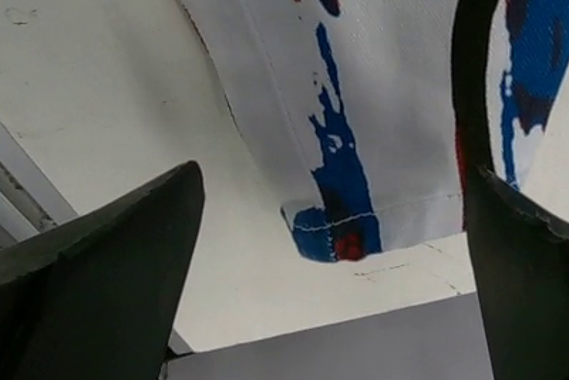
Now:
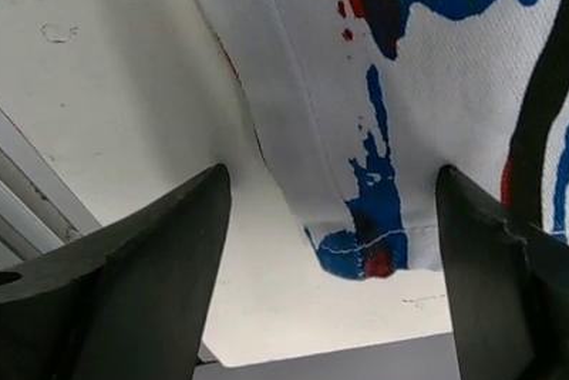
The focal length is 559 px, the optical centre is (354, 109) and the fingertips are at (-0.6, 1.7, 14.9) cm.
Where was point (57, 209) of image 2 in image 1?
[32, 199]
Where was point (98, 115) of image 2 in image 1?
[62, 93]
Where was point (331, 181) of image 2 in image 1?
[299, 150]
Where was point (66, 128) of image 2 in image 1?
[31, 105]
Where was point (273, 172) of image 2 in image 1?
[245, 139]
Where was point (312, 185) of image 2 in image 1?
[282, 157]
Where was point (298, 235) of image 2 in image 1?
[273, 213]
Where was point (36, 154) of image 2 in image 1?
[6, 133]
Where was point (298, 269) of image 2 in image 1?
[273, 246]
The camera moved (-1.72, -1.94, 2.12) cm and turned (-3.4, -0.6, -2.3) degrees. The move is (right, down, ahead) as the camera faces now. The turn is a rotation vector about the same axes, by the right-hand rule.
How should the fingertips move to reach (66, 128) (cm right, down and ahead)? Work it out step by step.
Same point in image 1: (31, 105)
Lens distortion: small
Corrected for the turn = (31, 105) rotated by (3.4, 0.6, 2.3) degrees = (39, 59)
Parallax in y = 59 - 128 = -69 px
Pixels from centre = 59 - 109 = -50 px
Depth = (focal length * move down - pixels from centre * move ahead) / parallax = (559 * (-1.94) - (-50) * 2.12) / (-69) = (-1084.46 - (-106)) / (-69) = -978.46 / (-69) = 14.2 cm
Right of the camera = (x - centre x) * depth / focal length = (66 - 354) * 14.2 / 559 = -7.3 cm
Down from the camera = (y - centre y) * depth / focal length = (128 - 109) * 14.2 / 559 = 0.5 cm
Offset = (right, down, depth) - fingertips = (-7.3, 0.5, 14.2) - (-0.6, 1.7, 14.9) = (-6.7, -1.2, -0.7) cm
Between the fingers? no
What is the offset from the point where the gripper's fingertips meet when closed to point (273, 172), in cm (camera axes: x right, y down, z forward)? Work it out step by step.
Same point in image 1: (245, 139)
Lens distortion: small
Corrected for the turn = (245, 139) rotated by (3.4, 0.6, 2.3) degrees = (251, 102)
Parallax in y = 102 - 172 = -70 px
Pixels from centre = 102 - 109 = -7 px
Depth = (focal length * move down - pixels from centre * move ahead) / parallax = (559 * (-1.94) - (-7) * 2.12) / (-70) = (-1084.46 - (-14.84)) / (-70) = -1069.62 / (-70) = 15.3 cm
Right of the camera = (x - centre x) * depth / focal length = (273 - 354) * 15.3 / 559 = -2.2 cm
Down from the camera = (y - centre y) * depth / focal length = (172 - 109) * 15.3 / 559 = 1.7 cm
Offset = (right, down, depth) - fingertips = (-2.2, 1.7, 15.3) - (-0.6, 1.7, 14.9) = (-1.6, 0.0, 0.4) cm
Between the fingers? yes
